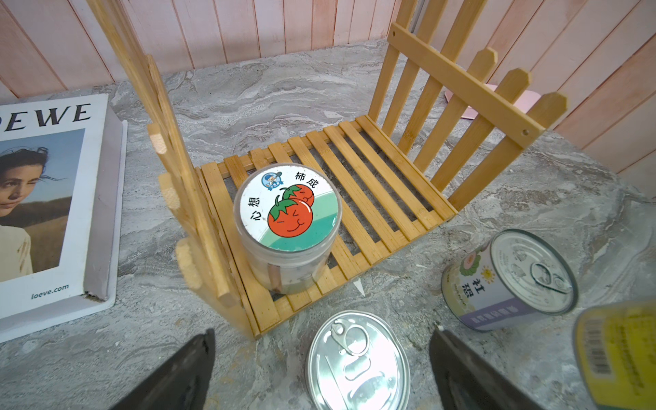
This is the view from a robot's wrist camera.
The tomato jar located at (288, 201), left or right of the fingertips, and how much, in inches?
Probably 1.0 in left.
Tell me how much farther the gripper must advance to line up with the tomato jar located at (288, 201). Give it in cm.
I'd say 9.8 cm.
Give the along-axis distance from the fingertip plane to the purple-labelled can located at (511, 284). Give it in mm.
84 mm more.
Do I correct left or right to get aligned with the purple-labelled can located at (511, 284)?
Right, I think.
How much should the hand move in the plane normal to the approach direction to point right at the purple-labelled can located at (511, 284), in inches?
The gripper should go 6.3 in right and 2.1 in down.
